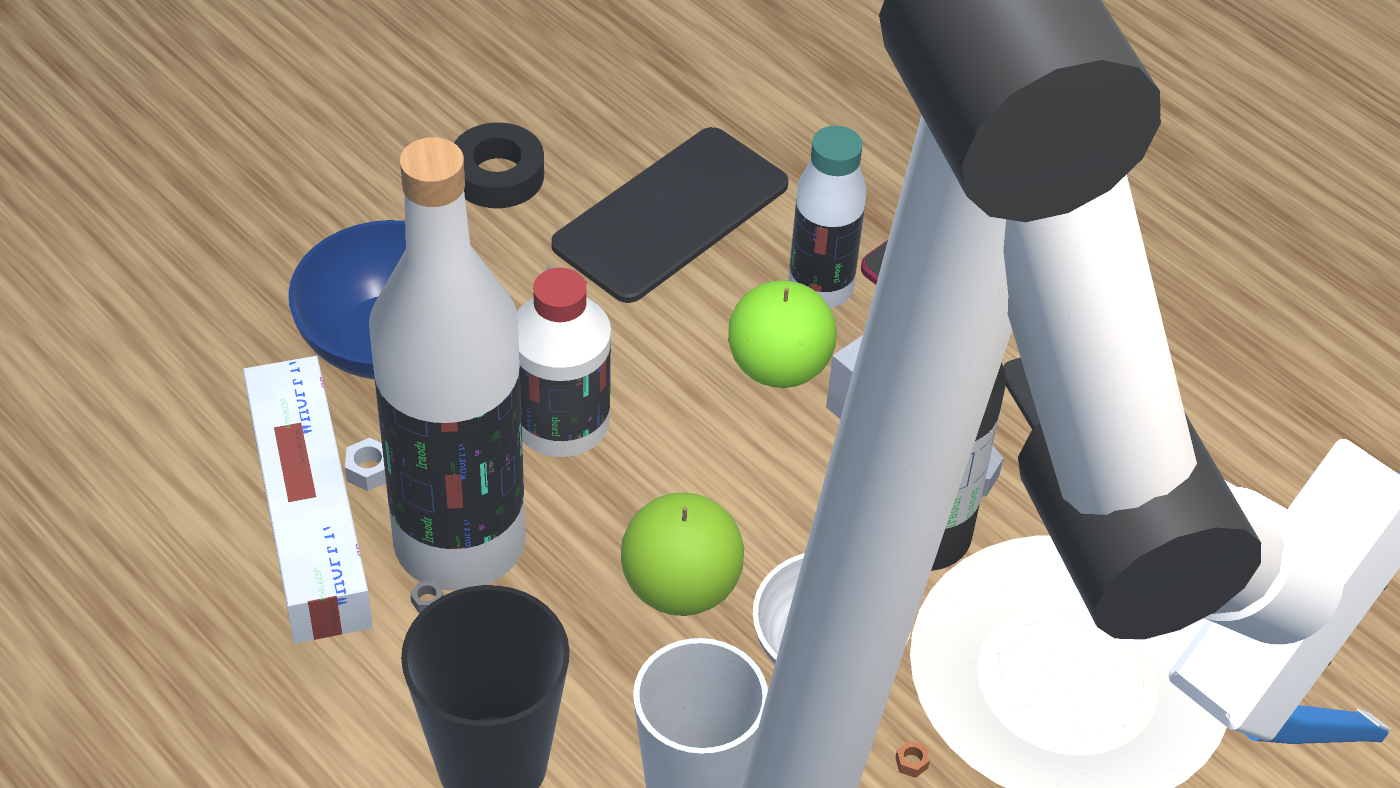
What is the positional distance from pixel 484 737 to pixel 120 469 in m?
0.340

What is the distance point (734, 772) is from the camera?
1123 mm

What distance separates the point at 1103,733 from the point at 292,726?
0.439 meters

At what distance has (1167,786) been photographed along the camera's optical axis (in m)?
1.198

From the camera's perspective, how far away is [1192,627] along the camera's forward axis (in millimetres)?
1267

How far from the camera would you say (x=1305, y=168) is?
1528mm

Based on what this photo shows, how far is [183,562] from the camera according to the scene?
128.5cm

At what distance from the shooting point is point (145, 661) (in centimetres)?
124.2

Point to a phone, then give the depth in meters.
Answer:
(669, 214), 1.465 meters

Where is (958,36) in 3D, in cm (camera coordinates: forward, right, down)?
(56.5, 6.4, -8.9)

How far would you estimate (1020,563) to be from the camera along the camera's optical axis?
4.238 feet

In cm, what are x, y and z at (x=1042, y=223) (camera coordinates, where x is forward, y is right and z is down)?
(59.3, 9.0, -4.5)

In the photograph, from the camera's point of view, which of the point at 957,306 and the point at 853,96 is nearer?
the point at 957,306

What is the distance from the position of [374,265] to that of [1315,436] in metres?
0.588

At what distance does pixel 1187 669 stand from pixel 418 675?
472 millimetres

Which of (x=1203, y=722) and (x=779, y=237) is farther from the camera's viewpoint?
(x=779, y=237)

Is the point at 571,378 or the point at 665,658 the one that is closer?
the point at 665,658

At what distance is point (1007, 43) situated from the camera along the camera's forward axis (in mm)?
555
